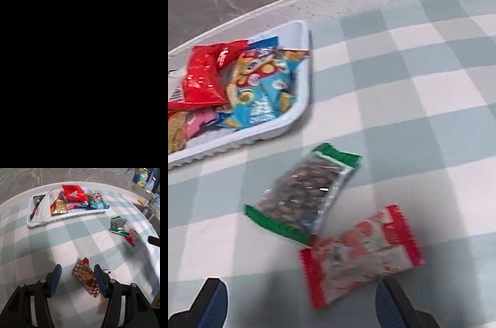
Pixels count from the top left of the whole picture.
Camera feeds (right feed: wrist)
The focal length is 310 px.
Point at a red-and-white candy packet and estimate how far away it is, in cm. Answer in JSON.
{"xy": [360, 253], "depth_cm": 17.2}
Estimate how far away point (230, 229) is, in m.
0.24
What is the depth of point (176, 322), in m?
0.09
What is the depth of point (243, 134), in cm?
24.9
